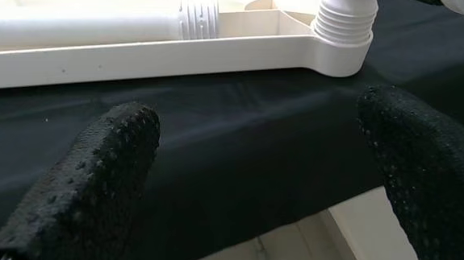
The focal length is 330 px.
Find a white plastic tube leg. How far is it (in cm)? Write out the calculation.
Position in the image: (12, 27)
Opposite edges: (97, 10), (98, 43)
Size in the image = √((98 − 97)² + (43 − 10)²) = 33 px
Real size ≈ 2.6 cm
Distance = focal length × real size ÷ size in the image = 330 × 2.6 ÷ 33 = 26.0 cm
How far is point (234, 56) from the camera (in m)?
0.259
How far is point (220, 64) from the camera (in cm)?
26.2
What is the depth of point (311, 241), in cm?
84.5
